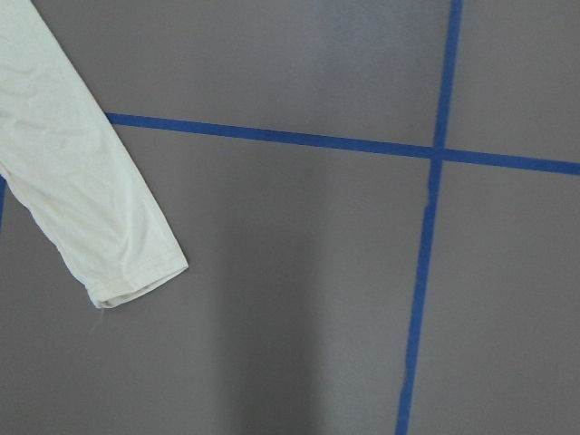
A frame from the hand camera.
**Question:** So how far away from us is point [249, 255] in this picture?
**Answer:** 37.4cm

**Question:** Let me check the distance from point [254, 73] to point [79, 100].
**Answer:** 16.7cm

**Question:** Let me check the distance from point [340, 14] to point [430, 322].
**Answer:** 27.7cm

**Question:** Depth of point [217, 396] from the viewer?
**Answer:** 37.7cm

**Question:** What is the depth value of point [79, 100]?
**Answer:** 39.2cm

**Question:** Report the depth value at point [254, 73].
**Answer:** 37.3cm

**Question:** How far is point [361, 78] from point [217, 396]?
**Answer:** 30.9cm

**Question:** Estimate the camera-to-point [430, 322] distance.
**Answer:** 35.6cm

